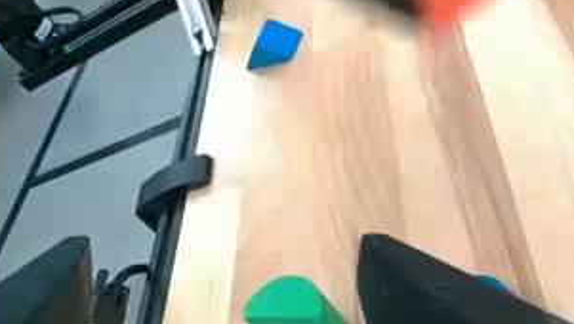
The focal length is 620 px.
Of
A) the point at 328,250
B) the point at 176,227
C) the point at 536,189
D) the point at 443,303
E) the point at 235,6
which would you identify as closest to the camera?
the point at 443,303

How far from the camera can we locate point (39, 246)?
1.969 m

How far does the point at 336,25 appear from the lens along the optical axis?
0.447 meters

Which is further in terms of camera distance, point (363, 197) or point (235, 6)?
point (235, 6)

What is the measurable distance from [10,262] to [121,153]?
0.540m

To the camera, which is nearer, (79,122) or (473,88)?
(473,88)

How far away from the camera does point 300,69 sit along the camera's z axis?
43.3 cm

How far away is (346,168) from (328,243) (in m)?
0.048

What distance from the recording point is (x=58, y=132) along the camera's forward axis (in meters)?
2.511

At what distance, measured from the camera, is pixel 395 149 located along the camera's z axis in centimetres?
33.8

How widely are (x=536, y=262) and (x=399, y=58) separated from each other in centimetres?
16.3

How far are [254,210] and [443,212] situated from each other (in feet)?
0.355

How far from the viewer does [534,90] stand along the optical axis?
32.0cm

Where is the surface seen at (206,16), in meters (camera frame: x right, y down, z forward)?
(-0.070, -0.126, 0.531)

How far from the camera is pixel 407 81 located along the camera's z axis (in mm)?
371

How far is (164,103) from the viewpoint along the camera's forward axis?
218.9 centimetres

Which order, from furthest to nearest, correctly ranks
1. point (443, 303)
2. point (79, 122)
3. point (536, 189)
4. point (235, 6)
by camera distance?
point (79, 122)
point (235, 6)
point (536, 189)
point (443, 303)

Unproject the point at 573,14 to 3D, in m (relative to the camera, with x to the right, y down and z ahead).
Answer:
(0.140, -0.075, 0.342)

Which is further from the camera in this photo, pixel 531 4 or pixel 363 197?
pixel 531 4

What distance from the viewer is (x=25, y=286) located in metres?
0.077

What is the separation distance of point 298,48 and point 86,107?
2.247 metres

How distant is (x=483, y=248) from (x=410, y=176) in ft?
0.187

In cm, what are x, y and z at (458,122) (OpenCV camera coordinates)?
(8.3, -2.0, 33.0)
